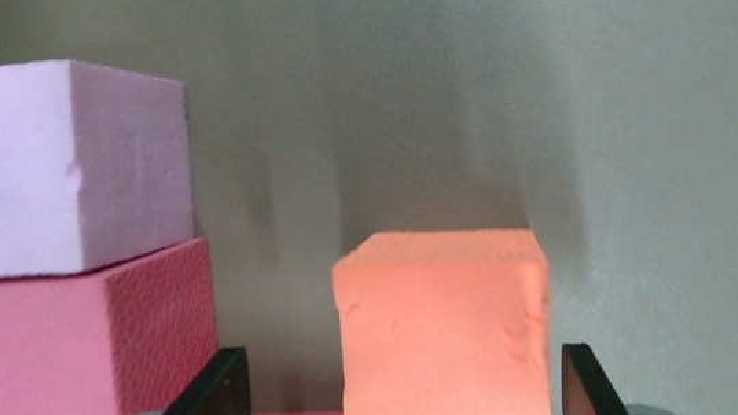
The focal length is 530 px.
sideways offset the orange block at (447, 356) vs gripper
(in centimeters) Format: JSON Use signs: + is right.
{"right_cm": 1.2}

